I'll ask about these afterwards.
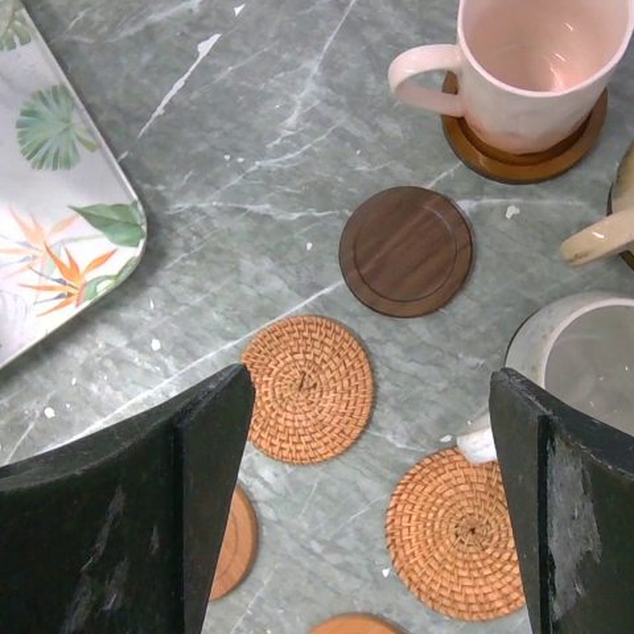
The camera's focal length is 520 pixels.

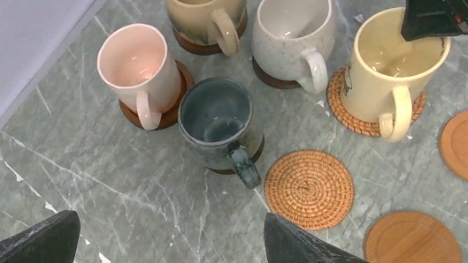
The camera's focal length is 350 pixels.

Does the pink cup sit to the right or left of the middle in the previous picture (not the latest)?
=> right
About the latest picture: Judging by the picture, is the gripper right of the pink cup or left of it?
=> right
